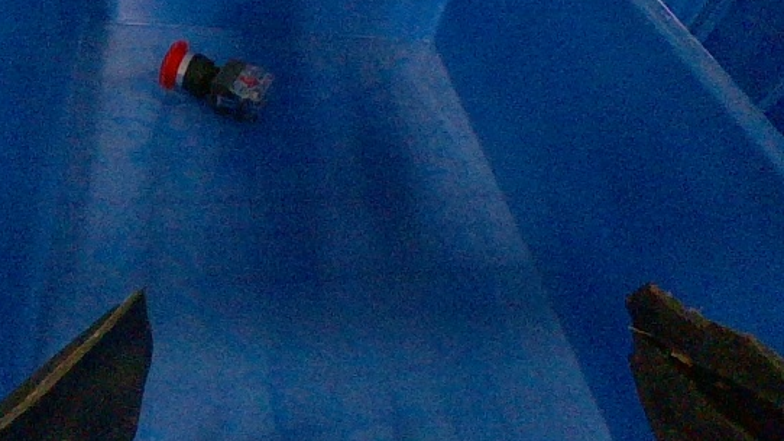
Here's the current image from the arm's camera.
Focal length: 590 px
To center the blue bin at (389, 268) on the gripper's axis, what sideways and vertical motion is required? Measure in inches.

The gripper should go 1.2 inches to the right and 6.5 inches down.

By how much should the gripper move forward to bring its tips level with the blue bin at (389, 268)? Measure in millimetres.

Around 227 millimetres forward.

